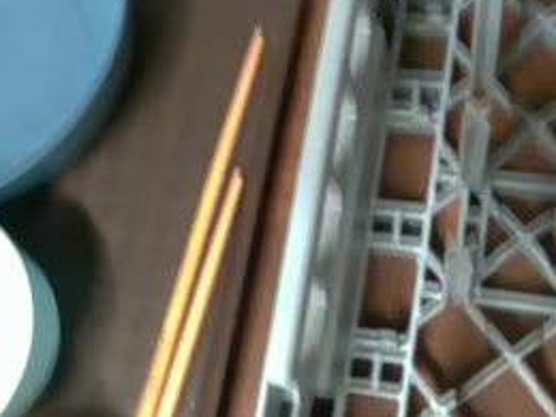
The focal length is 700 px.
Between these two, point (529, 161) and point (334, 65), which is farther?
point (529, 161)

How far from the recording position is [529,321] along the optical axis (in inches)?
11.82

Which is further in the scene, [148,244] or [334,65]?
[148,244]

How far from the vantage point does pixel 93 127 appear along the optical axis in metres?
0.37

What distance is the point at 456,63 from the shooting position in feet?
1.12

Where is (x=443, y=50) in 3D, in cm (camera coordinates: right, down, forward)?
(8.3, -7.9, 34.7)

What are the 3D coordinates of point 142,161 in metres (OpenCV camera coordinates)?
(-0.072, -0.025, 0.379)

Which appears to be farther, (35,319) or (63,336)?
(63,336)

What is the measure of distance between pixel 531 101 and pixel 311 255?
0.16m

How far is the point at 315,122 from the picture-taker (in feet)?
0.83

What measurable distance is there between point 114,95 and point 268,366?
0.20 meters

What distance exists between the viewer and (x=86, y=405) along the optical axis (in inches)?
13.64

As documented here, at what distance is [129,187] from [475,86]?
186mm

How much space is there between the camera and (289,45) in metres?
0.38

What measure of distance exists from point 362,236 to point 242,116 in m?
0.10

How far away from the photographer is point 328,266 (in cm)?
27.1

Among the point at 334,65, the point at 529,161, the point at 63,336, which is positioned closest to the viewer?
the point at 334,65

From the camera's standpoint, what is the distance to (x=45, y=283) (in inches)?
13.82

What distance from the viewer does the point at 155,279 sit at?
35.8cm

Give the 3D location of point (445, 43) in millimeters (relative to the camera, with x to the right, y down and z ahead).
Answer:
(84, -82, 348)

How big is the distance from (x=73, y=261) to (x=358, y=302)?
156 millimetres

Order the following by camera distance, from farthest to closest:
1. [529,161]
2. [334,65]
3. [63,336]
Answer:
[63,336] > [529,161] > [334,65]
